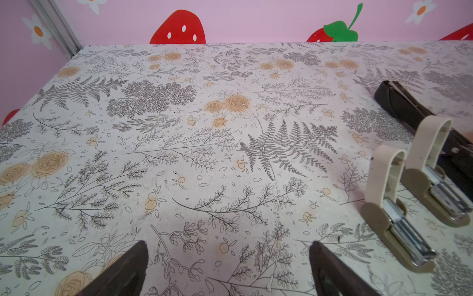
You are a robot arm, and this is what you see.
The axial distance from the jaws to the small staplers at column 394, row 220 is 0.053 m.
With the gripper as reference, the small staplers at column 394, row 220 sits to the right.
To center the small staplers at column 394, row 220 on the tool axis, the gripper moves 0.161 m to the right and 0.036 m down.
